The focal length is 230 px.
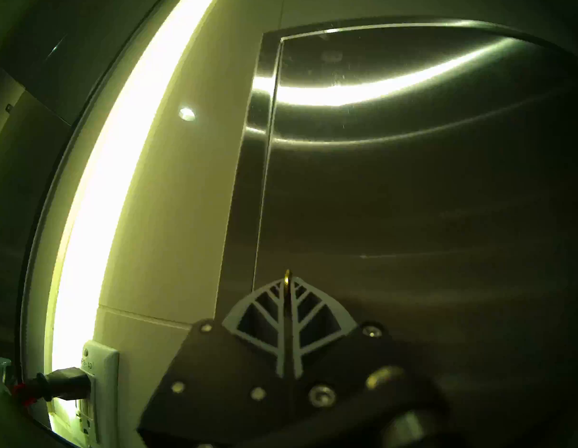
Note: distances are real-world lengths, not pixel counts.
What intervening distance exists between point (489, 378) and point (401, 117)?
165 mm

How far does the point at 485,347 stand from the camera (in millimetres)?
92

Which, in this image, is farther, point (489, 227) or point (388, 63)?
point (388, 63)

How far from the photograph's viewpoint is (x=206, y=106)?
9.19 inches

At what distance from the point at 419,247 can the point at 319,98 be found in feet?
0.490

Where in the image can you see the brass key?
(287, 276)

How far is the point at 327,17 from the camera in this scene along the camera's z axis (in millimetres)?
246

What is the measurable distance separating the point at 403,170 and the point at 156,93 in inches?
11.77

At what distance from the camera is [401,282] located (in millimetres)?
116

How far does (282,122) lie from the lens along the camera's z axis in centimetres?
19.4

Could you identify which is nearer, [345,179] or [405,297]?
[405,297]

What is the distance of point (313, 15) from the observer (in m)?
0.254

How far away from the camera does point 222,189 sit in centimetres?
19.3

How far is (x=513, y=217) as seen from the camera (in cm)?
10.8

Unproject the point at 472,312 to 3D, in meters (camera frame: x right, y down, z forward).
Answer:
(0.088, 0.043, 0.099)

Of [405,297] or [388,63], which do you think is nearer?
[405,297]

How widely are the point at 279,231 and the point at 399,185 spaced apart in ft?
0.270

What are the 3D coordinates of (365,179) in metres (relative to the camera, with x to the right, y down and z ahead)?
(0.050, -0.029, 0.150)
